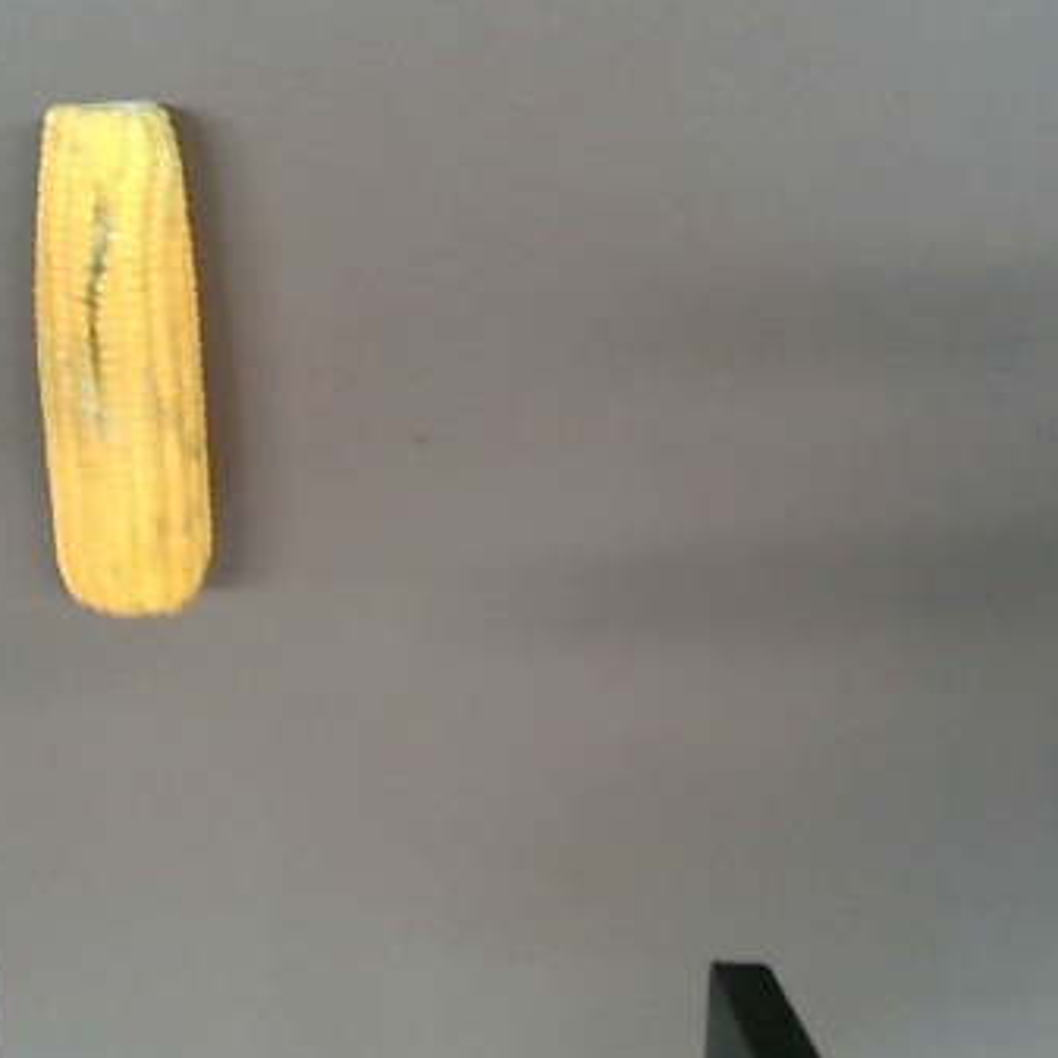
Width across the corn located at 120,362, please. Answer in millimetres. The corn located at 120,362: about 47 mm.
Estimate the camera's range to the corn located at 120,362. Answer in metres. It's 0.350 m away.
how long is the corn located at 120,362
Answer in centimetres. Looks like 15.2 cm.
